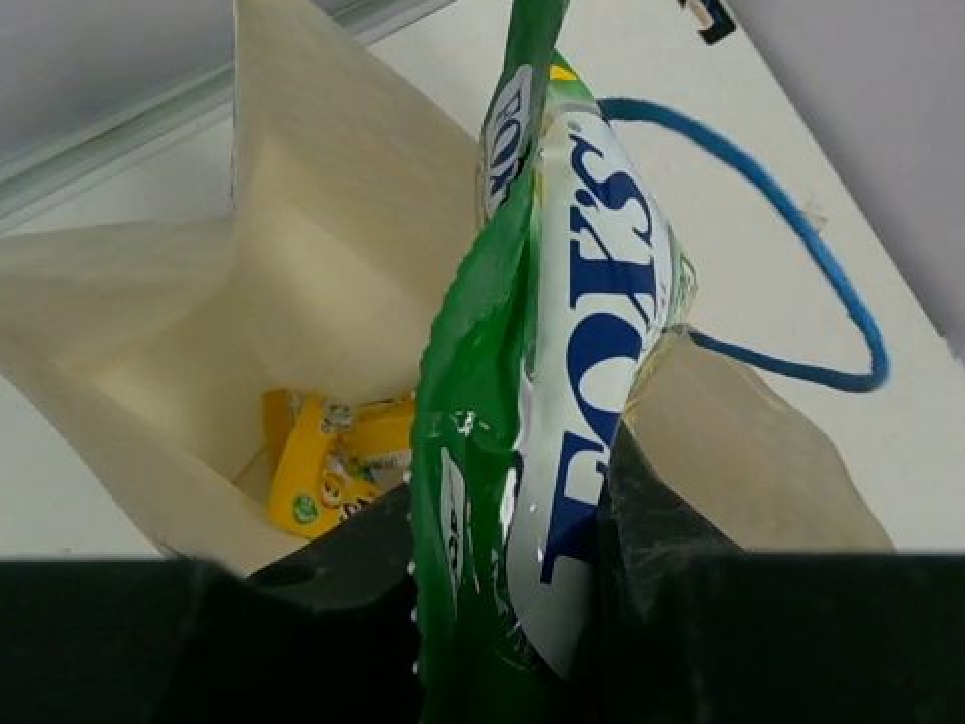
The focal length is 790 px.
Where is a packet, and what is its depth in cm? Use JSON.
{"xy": [574, 285], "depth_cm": 9.4}
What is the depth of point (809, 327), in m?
0.591
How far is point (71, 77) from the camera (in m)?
0.417
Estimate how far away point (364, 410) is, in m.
0.453
